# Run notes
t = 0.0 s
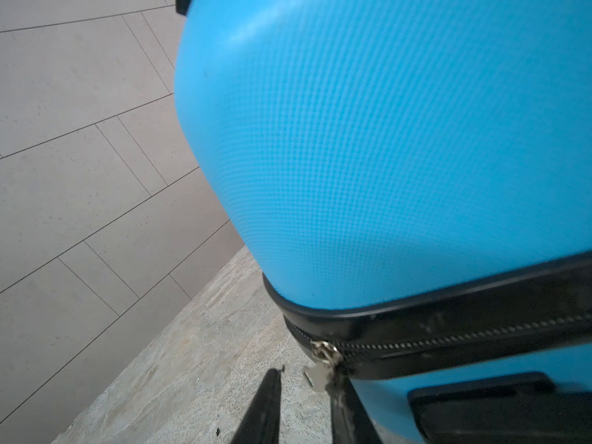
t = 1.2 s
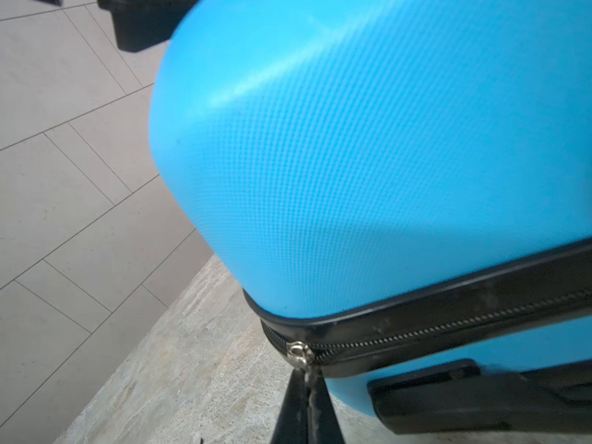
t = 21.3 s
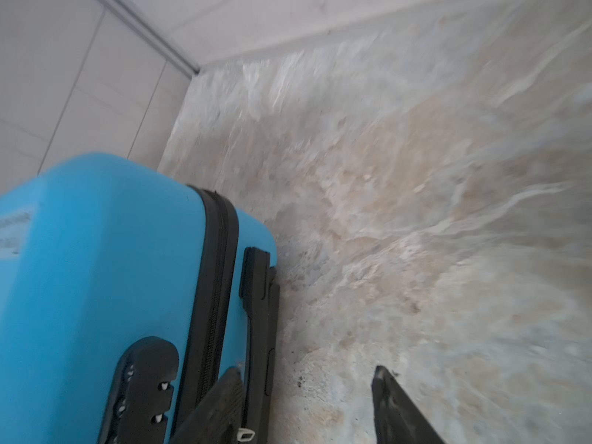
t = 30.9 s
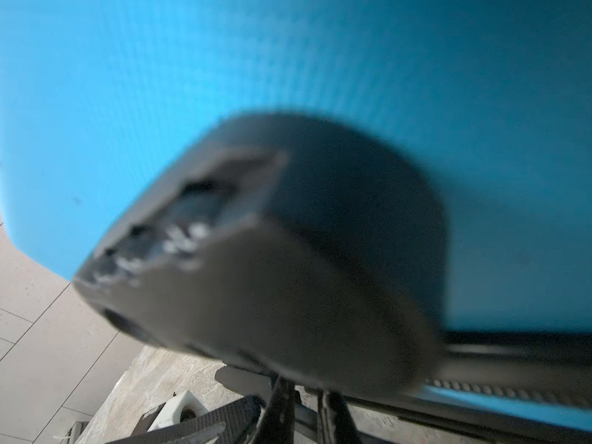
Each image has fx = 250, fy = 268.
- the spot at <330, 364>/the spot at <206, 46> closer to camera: The spot at <206, 46>
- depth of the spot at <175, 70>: 1.7in
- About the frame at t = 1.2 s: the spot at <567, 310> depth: 2.5in
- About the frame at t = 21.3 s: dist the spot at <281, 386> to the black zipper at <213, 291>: 5.2in
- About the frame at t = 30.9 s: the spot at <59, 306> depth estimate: 19.1in
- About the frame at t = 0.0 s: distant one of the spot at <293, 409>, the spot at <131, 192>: The spot at <131, 192>
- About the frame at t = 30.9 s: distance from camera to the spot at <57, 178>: 2.6in
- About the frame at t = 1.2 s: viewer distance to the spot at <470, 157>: 2.1in
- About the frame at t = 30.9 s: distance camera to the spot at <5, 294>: 17.7in
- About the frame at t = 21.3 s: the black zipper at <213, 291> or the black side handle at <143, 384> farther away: The black zipper
